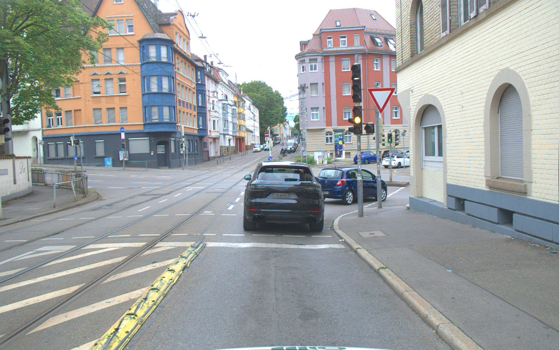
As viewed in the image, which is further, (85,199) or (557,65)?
(85,199)

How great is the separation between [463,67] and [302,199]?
15.5 feet

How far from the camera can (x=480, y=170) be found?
10177 mm

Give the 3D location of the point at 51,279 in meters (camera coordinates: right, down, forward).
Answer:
(-3.33, 1.47, 6.74)

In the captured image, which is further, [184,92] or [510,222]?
[184,92]

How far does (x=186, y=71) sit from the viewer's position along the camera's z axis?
6662 centimetres

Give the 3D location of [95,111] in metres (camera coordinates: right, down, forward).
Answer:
(-22.55, -6.92, 56.15)

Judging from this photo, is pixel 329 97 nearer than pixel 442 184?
No

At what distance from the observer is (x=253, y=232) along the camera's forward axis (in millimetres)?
11311

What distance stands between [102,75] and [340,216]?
48526mm

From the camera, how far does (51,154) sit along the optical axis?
58.8 meters

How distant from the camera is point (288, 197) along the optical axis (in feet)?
34.8

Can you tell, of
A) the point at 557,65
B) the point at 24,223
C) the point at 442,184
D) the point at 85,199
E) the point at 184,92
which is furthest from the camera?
the point at 184,92

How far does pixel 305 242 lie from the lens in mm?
10157

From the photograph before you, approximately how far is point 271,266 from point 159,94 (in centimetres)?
5039

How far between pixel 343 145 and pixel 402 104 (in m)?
48.5

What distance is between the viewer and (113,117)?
56163 mm

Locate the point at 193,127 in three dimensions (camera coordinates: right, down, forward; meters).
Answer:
(-13.36, -6.35, 69.30)

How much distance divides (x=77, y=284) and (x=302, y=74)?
6359 cm

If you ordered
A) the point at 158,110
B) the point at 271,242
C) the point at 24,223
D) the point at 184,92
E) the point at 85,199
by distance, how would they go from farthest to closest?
the point at 184,92
the point at 158,110
the point at 85,199
the point at 24,223
the point at 271,242

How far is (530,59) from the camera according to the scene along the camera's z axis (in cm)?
808

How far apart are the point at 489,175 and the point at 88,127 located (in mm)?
54141

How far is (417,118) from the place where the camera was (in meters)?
14.2
